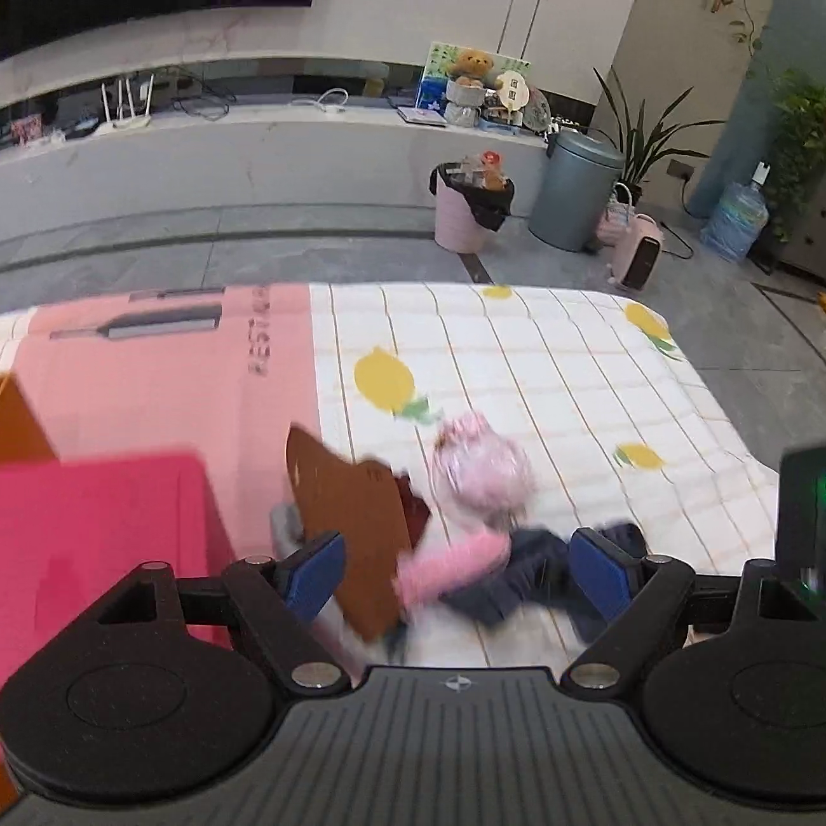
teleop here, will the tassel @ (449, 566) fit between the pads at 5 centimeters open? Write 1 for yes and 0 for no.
1
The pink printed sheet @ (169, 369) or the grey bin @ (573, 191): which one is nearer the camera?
The pink printed sheet is the nearer one.
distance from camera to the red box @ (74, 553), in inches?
The depth is 4.6 inches.
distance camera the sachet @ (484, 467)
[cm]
Close to 29.2 centimeters.
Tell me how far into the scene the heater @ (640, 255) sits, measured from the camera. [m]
Depth: 1.311 meters.
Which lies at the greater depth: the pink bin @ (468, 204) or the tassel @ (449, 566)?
That's the pink bin.
